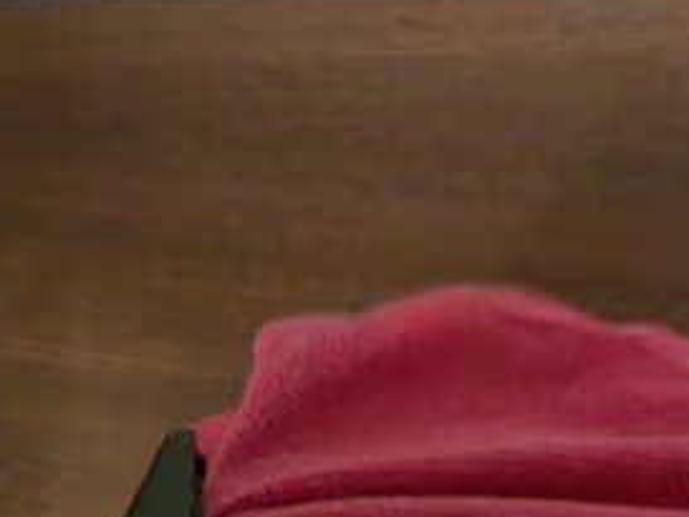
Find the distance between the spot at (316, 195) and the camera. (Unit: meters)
Maybe 0.276 meters.
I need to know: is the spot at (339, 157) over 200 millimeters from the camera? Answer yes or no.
yes
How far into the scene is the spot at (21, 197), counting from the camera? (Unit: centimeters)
About 29.0 centimeters from the camera.
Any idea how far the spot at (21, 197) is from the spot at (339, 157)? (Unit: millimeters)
About 118 millimeters, straight-line.
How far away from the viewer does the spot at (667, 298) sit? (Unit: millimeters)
The camera is 254 millimeters from the spot at (667, 298).
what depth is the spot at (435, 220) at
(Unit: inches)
Roughly 10.6 inches.
